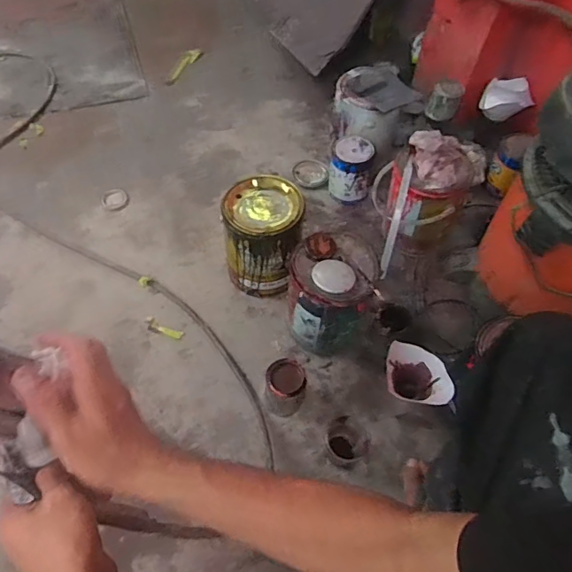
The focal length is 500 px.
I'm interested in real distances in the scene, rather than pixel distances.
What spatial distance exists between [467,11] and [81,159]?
103.9 cm

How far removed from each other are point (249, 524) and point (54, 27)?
1770mm

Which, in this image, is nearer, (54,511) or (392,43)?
(54,511)

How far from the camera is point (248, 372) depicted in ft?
3.27

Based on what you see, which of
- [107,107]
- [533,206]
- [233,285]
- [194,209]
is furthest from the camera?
[107,107]

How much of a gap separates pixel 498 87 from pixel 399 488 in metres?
1.01

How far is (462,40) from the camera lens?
4.165ft

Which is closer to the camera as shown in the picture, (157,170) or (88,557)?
(88,557)

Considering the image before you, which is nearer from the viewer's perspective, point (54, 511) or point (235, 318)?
point (54, 511)

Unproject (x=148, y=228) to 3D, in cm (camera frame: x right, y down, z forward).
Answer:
(-33.4, -14.1, 120.4)

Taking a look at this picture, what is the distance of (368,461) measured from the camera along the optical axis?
3.045 ft

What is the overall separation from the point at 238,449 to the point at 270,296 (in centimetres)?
35.1

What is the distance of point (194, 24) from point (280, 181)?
3.360 ft

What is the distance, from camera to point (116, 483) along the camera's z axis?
1.366 ft

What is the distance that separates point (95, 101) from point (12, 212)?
1.565ft

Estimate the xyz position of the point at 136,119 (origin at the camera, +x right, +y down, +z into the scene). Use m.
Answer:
(-0.428, -0.477, 1.424)

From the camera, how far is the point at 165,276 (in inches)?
44.26

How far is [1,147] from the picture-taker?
131.1 cm

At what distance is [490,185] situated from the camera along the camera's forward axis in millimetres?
1271

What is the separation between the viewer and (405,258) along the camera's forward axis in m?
1.15

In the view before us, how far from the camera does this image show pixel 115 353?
3.354 ft

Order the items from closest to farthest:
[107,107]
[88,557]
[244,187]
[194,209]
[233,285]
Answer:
[88,557]
[244,187]
[233,285]
[194,209]
[107,107]

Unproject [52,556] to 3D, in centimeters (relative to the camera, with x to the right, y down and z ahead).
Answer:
(-17.9, 20.7, 38.0)
